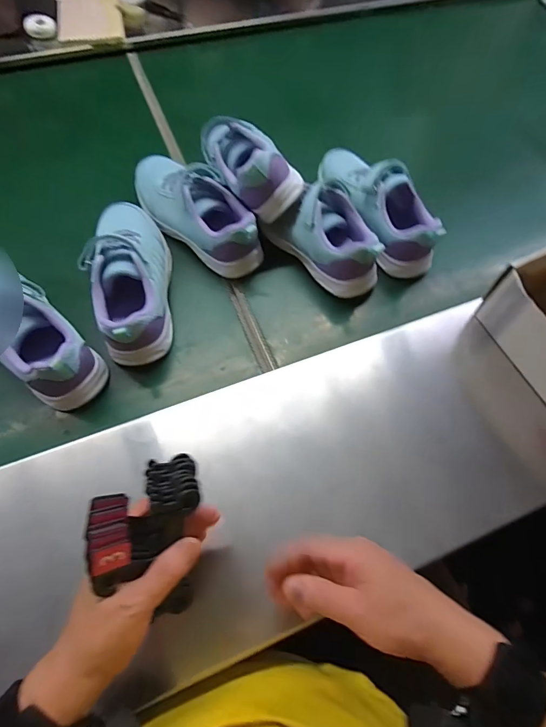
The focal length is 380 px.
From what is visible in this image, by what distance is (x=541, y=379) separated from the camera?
1.411ft

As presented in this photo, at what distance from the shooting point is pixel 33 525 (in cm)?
37.6

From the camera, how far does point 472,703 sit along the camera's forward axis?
0.767 ft

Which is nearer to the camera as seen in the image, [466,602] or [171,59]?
[466,602]

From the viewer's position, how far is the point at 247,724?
0.963 feet

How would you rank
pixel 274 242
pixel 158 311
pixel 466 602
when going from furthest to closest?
pixel 466 602
pixel 274 242
pixel 158 311

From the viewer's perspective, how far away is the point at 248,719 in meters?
0.30

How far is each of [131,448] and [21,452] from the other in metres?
0.13

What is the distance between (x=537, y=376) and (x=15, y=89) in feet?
3.89

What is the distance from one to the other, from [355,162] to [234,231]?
0.812ft

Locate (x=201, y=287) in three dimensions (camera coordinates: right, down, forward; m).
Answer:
(-0.099, -0.106, 0.530)

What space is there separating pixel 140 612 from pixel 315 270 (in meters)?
0.42

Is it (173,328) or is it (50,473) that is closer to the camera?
(50,473)

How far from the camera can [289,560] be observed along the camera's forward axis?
287 millimetres

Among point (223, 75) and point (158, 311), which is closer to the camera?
point (158, 311)

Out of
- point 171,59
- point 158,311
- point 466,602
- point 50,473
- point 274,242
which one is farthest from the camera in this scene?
point 171,59

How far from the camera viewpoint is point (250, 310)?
0.51 meters

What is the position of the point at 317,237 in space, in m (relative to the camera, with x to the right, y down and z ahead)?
(0.057, -0.162, 0.488)

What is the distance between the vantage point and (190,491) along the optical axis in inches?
10.70

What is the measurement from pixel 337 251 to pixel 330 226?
0.194 ft

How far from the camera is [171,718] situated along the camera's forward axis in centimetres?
29.4

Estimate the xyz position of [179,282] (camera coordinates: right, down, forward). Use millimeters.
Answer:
(-131, -114, 530)

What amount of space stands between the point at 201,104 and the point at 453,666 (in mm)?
970
